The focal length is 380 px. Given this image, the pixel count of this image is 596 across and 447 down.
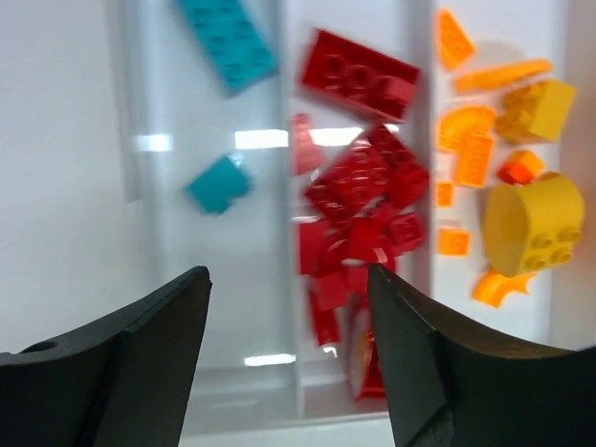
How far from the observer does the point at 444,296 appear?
255mm

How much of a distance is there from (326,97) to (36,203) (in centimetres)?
18.7

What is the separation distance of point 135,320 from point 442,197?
7.73 inches

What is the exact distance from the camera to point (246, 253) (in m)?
0.24

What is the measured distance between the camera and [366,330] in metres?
0.21

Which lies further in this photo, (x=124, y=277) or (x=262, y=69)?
(x=124, y=277)

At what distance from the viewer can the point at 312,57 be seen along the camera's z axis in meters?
0.20

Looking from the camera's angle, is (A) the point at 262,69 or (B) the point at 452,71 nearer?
(A) the point at 262,69

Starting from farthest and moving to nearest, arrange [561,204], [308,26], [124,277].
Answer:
[124,277]
[308,26]
[561,204]

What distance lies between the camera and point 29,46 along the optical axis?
0.22 meters

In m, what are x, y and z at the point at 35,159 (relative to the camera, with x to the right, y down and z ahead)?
(-0.158, -0.038, 0.229)

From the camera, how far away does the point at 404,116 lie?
21.2 centimetres

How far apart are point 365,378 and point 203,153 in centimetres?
16.1

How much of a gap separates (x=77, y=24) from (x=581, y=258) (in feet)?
1.10

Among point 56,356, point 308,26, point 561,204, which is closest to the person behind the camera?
point 56,356

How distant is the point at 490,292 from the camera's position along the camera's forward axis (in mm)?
251

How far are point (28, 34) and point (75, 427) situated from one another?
0.24m

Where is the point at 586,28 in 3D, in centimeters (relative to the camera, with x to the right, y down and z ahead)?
(17.4, -11.7, 22.6)

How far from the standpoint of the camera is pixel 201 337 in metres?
0.14

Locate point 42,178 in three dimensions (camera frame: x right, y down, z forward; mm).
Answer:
(-155, -28, 231)

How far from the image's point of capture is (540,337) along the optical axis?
0.875ft

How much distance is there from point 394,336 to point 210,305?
16.2 centimetres

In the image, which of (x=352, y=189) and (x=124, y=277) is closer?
(x=352, y=189)
